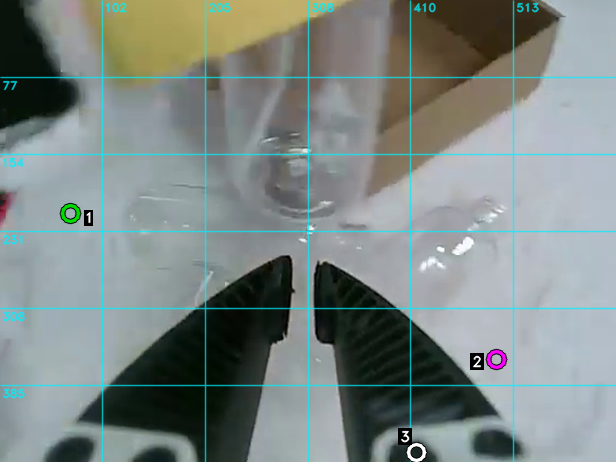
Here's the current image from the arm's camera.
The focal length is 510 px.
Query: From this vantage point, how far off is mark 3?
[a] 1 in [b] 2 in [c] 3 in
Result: c
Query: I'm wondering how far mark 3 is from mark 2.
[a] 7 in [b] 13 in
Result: a
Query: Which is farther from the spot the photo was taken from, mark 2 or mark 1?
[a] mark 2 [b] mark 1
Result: b
